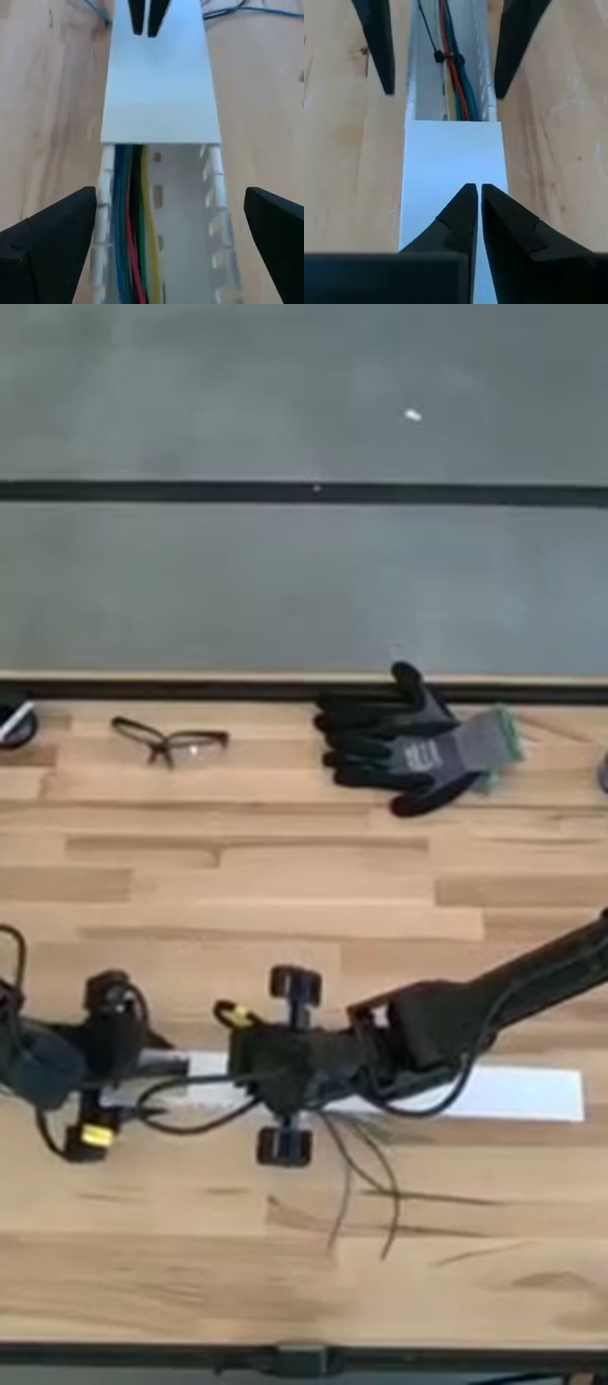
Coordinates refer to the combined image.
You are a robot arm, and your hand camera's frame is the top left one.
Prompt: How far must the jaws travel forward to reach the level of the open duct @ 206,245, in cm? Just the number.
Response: 2.1

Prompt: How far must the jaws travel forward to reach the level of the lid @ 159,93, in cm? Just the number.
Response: 3.1

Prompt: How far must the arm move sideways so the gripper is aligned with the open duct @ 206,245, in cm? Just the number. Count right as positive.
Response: +2.1

